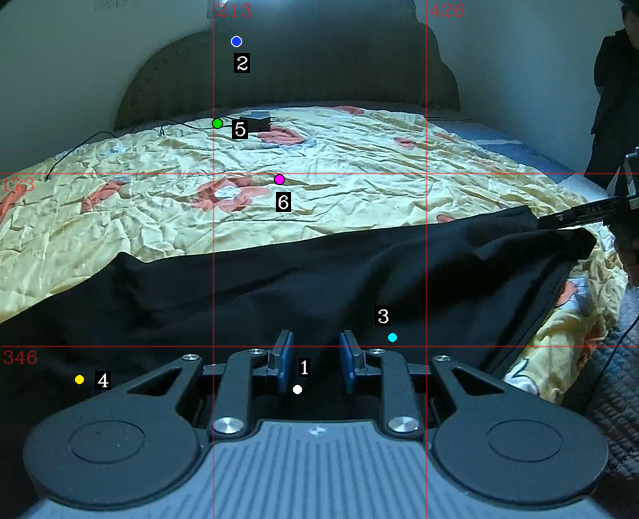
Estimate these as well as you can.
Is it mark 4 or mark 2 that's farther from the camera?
mark 2
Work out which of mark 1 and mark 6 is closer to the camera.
mark 1
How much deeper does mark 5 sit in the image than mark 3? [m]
0.460
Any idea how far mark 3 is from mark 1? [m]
0.073
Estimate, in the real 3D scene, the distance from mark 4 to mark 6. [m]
0.321
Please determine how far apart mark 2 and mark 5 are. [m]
0.556
